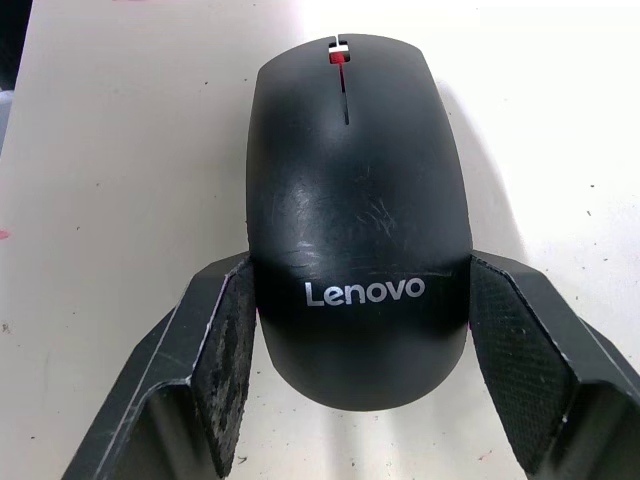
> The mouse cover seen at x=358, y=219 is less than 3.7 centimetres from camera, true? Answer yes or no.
No
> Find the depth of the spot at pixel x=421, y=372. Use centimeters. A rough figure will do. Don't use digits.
Nine centimetres
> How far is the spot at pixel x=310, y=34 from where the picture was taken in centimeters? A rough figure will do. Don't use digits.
Fifteen centimetres
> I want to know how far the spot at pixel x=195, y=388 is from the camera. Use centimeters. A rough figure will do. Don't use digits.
Six centimetres
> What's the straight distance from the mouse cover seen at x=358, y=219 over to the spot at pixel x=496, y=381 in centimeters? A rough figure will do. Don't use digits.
Four centimetres
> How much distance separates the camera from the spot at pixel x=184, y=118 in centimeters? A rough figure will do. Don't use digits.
Fourteen centimetres
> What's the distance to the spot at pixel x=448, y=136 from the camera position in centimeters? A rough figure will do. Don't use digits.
Ten centimetres
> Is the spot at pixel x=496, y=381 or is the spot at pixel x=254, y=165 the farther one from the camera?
The spot at pixel x=254, y=165
